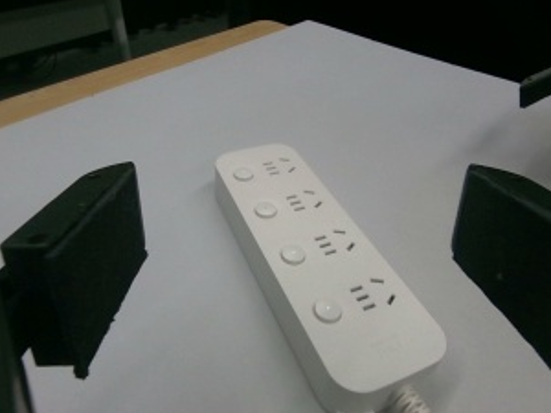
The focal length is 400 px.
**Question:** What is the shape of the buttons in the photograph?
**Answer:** Round

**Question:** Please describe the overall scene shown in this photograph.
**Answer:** A white power strip with four sets of sockets, each beside a round button, lies on a pale surface with a wood-coloured edge. Two dark gripper fingers are visible at the left and right sides of the view. The background beyond the surface is dark.

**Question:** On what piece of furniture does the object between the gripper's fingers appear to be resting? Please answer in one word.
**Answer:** Table

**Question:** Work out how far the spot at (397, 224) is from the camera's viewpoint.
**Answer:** About 12.2 inches.

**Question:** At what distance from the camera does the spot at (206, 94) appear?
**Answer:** It's about 18.1 inches away.

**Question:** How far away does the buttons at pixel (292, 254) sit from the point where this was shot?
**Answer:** Approximately 9.4 inches.

